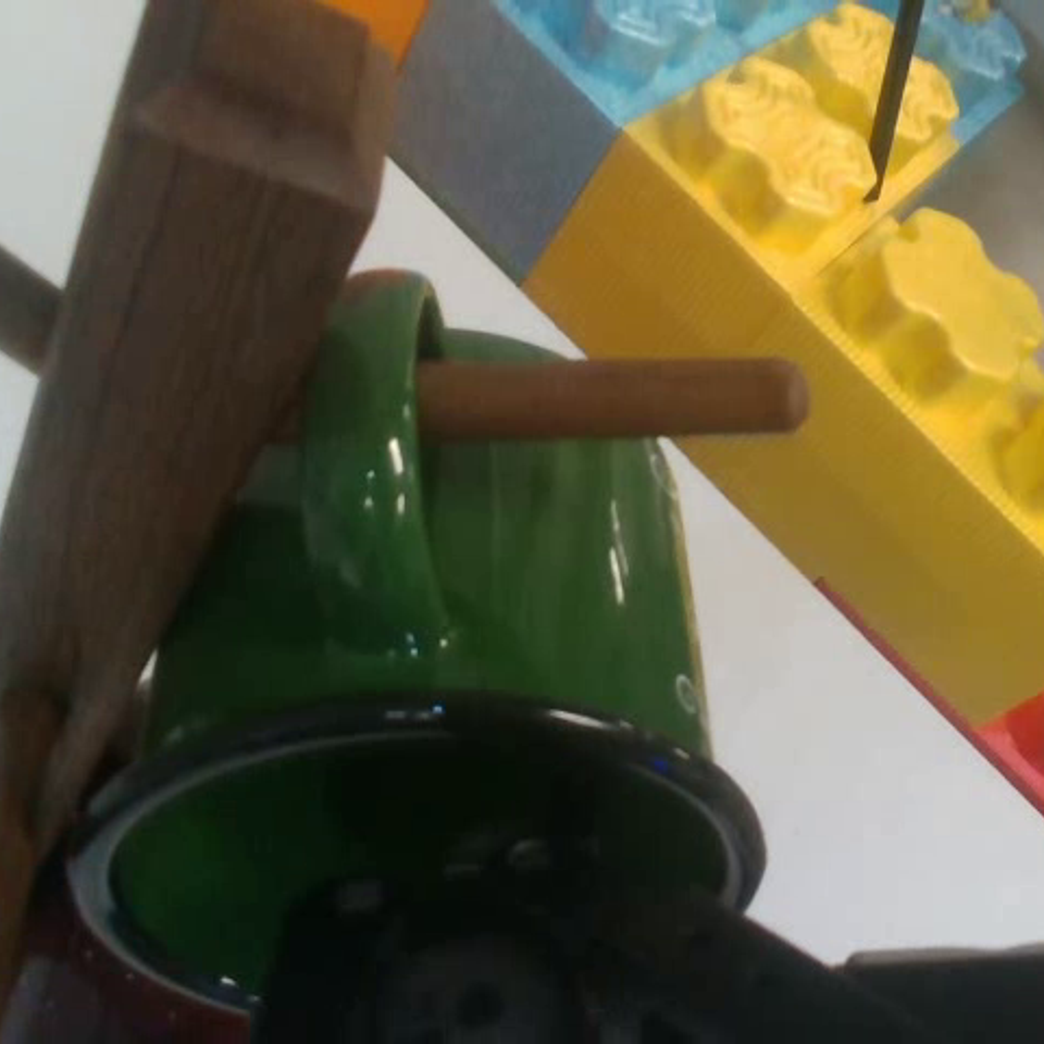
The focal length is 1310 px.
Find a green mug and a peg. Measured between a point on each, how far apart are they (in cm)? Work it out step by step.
Green mug: pixel (503, 590), depth ≈ 16.7 cm
Peg: pixel (612, 399), depth ≈ 15.1 cm
Gap in the image plane ≈ 2.7 cm
Depth gap = 16.7 − 15.1 = 1.6 cm
Distance = √(gap in the image plane² + depth gap²) = √(2.7² + 1.6²) = 3.1 cm
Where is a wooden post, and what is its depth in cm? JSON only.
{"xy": [177, 436], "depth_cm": 14.3}
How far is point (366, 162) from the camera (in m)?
0.120
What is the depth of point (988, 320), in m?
0.847
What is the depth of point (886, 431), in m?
0.845
